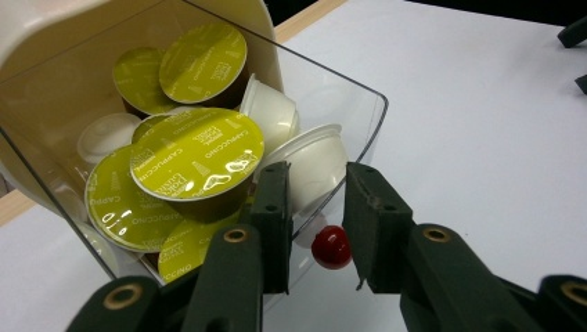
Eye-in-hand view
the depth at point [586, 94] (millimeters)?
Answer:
Roughly 311 mm
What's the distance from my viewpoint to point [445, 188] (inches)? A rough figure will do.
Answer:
Roughly 11 in
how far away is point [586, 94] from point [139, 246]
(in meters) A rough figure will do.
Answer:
Roughly 0.43 m
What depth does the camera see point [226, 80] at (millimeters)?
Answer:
Roughly 156 mm
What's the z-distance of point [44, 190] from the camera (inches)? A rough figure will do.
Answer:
Roughly 4 in
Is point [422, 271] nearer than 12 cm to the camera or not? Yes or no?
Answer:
Yes
